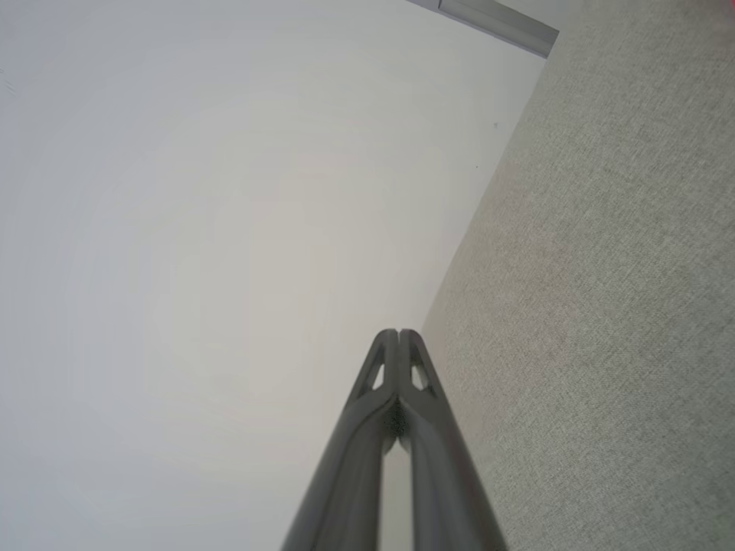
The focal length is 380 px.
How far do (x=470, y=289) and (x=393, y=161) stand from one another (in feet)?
1.138

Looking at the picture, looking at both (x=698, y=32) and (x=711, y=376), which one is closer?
(x=711, y=376)

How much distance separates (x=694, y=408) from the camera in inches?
4.86

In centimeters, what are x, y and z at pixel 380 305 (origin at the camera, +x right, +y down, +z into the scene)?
(2.5, 5.8, 72.1)

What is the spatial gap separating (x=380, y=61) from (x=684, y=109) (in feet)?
1.574

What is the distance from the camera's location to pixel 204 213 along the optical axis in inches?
25.42

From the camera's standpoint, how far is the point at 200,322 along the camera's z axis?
69.8 cm

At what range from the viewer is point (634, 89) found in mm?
198

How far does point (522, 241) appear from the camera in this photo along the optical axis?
0.876 feet

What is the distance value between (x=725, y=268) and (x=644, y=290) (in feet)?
0.108

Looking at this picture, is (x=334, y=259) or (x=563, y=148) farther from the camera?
(x=334, y=259)

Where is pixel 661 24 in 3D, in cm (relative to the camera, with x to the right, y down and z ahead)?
(15.5, -13.4, 19.2)

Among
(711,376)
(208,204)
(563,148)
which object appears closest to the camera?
(711,376)

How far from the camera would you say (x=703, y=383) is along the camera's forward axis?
0.123 meters

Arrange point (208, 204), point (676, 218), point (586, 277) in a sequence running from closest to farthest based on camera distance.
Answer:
1. point (676, 218)
2. point (586, 277)
3. point (208, 204)

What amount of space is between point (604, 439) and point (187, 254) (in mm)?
655

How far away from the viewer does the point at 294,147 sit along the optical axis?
615mm

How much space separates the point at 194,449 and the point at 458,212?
0.673 metres

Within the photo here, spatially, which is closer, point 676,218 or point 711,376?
point 711,376

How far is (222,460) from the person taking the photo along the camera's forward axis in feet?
2.501

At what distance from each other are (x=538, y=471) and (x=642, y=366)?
0.082 meters

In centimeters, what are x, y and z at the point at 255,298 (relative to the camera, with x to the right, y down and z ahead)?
(-20.1, 4.2, 69.9)

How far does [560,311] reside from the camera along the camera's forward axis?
0.205 m
